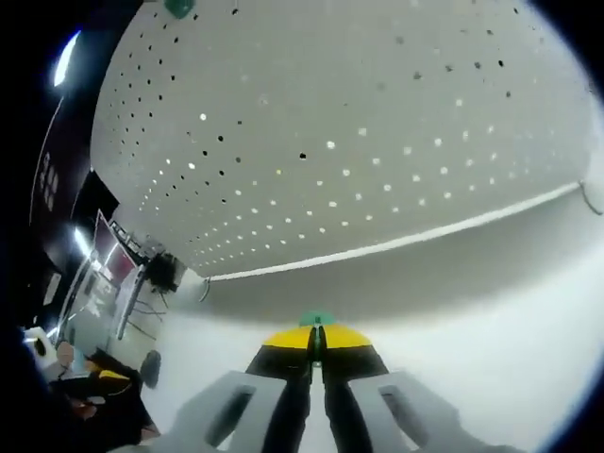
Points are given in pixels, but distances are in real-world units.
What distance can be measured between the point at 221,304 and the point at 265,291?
0.342 ft

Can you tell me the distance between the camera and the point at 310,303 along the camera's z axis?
0.21 meters

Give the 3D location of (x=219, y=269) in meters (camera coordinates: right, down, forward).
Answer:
(-0.167, 0.066, 0.320)

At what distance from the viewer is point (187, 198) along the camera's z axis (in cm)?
19.9

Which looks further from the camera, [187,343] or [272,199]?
[187,343]

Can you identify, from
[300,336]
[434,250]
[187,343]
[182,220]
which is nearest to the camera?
[300,336]

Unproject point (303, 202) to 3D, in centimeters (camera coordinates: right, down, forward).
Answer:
(-1.0, -2.7, 18.1)

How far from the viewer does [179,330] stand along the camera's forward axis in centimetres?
31.2

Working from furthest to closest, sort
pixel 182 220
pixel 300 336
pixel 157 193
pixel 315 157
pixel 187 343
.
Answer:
1. pixel 187 343
2. pixel 182 220
3. pixel 157 193
4. pixel 315 157
5. pixel 300 336

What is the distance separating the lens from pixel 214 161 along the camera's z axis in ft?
0.52

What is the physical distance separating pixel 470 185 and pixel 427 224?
2.31 inches

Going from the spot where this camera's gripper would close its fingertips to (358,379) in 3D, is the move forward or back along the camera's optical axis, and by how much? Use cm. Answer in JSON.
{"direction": "back", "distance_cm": 6.8}

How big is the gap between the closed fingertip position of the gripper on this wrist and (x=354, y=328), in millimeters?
58

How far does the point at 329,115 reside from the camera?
11.9 cm

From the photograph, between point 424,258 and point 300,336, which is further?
point 424,258

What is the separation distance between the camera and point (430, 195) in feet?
0.49

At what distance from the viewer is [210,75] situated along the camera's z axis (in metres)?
0.10

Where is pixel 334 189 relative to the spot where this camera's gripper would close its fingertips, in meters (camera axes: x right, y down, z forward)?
(0.006, -0.091, 0.036)

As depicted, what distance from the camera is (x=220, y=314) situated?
28.1 centimetres

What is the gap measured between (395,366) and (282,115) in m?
0.21

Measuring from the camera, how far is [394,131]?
0.388 feet

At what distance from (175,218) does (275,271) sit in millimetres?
168

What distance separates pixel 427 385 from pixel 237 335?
0.23 metres

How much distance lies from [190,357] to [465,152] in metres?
0.45

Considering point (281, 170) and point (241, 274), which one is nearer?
point (281, 170)

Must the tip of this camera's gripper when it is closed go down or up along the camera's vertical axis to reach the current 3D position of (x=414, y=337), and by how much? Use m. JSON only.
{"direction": "down", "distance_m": 0.031}

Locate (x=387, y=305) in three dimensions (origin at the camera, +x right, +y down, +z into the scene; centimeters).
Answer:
(6.7, 6.7, 16.6)
